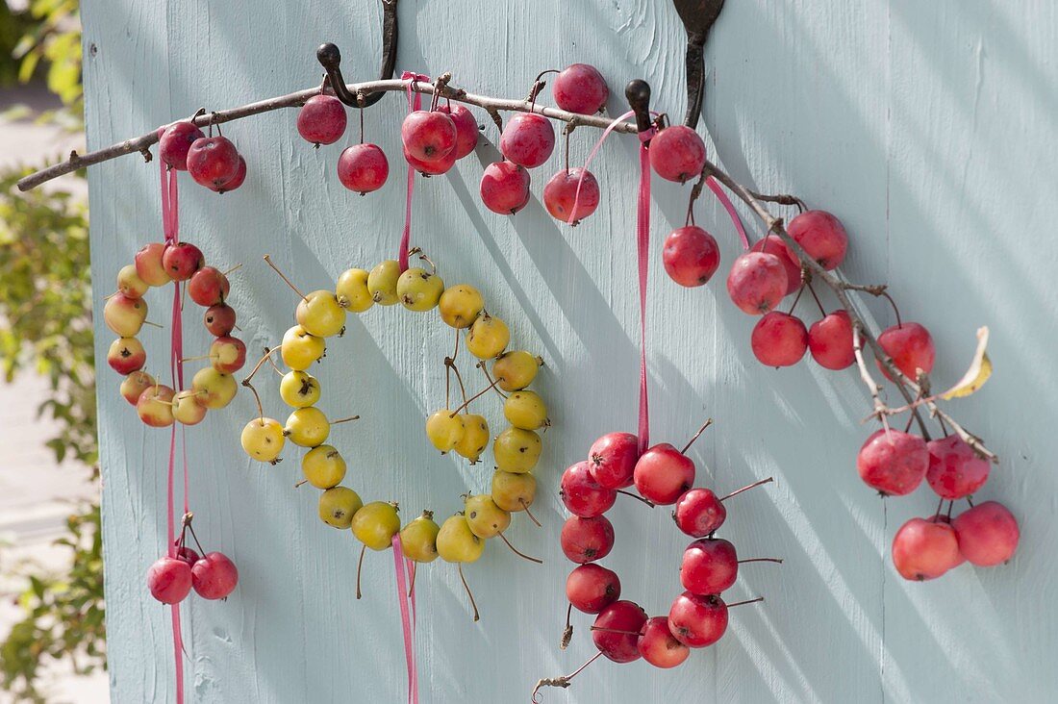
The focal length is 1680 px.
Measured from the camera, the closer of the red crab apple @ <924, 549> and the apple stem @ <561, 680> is the red crab apple.
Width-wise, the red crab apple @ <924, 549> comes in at 2.7 centimeters.
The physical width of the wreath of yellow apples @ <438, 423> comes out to 12.4 centimeters.
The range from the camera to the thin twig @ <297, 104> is 86.6 centimeters.
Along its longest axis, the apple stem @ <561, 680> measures 3.9 centimeters.
